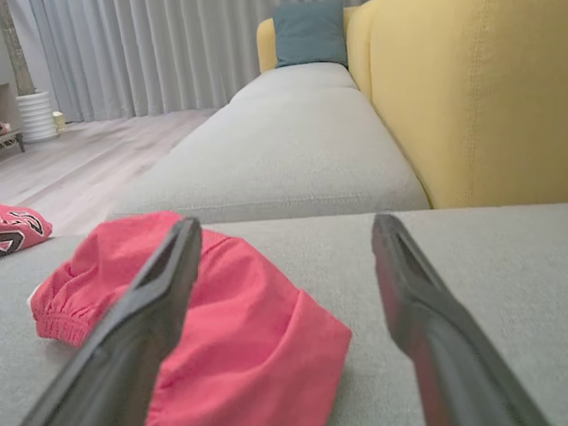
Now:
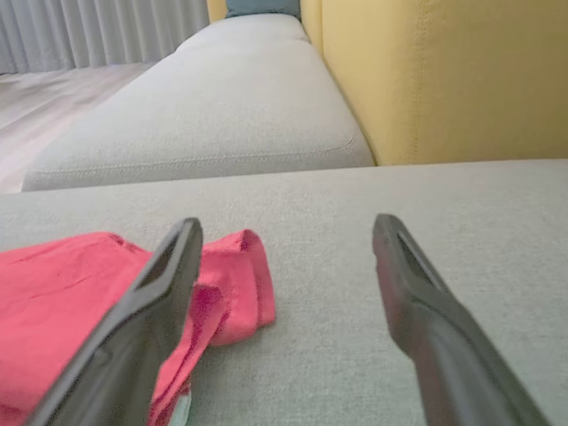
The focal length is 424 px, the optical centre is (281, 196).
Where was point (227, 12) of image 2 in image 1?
[277, 62]
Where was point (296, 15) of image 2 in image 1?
[343, 64]
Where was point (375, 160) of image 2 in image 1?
[431, 203]
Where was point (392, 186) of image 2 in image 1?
[448, 227]
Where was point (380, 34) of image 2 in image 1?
[433, 86]
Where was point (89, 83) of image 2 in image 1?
[149, 130]
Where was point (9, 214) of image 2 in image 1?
hidden
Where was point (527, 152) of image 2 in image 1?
out of view
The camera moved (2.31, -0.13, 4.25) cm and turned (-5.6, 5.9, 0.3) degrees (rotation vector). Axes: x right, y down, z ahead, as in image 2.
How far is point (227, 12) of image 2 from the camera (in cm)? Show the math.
Same point in image 1: (277, 62)
Lens distortion: small
Corrected for the turn = (277, 62) rotated by (5.6, -5.9, -0.3) degrees = (231, 14)
Shift in x = 231 - 227 = 4 px, too small to triangulate
Depth: about 260.5 cm
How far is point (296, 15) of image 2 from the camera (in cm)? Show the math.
Same point in image 1: (343, 64)
Lens distortion: small
Corrected for the turn = (343, 64) rotated by (5.6, -5.9, -0.3) degrees = (299, 18)
Shift in x = 299 - 296 = 3 px, too small to triangulate
Depth: about 259.4 cm
